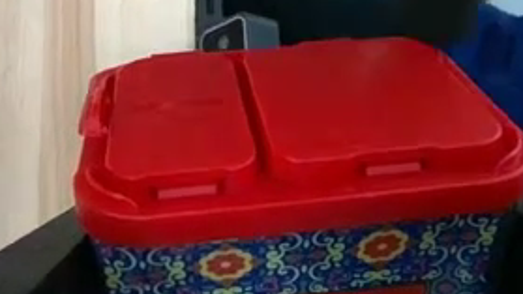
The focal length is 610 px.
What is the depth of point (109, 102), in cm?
10.1
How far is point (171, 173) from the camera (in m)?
0.080
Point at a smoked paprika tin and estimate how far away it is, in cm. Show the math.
Pixel: (302, 176)
Endpoints: (92, 238), (493, 238)
Size in pixels = 493 - 92 = 401 px
Physical size ~ 5.7 cm
Depth = focal length * physical size / size in pixels = 610 * 5.7 / 401 = 8.7 cm
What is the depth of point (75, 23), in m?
0.343
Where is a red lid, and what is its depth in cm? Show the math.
Pixel: (327, 135)
Endpoints: (81, 158), (507, 118)
Size in pixels = sqrt((507 - 81)**2 + (158 - 118)**2) = 428 px
Physical size ~ 6.3 cm
Depth = focal length * physical size / size in pixels = 610 * 6.3 / 428 = 9.0 cm
